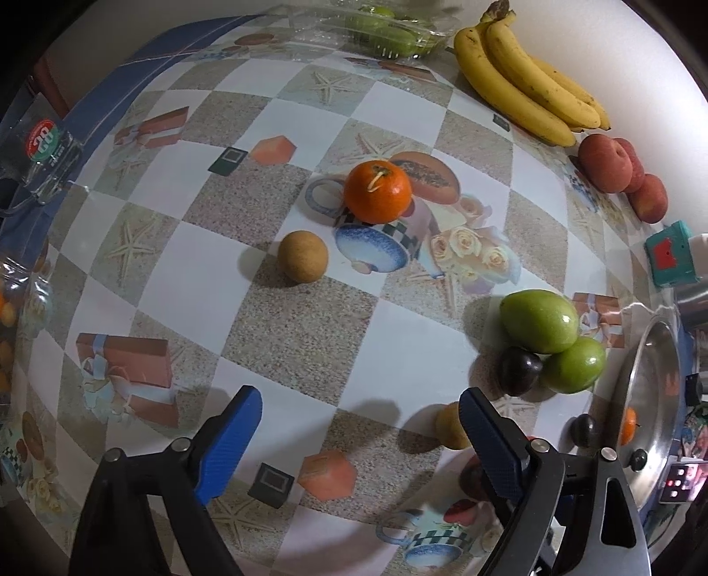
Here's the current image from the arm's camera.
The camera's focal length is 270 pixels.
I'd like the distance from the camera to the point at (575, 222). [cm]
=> About 18.1 centimetres from the camera.
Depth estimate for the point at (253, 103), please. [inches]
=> That's 6.3 inches.
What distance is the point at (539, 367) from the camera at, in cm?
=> Maybe 13.0 centimetres.
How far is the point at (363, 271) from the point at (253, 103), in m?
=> I'd say 0.170 metres.
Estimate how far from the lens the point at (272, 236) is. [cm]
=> It's roughly 14.5 centimetres from the lens.
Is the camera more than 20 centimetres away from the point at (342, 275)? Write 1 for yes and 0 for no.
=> 0
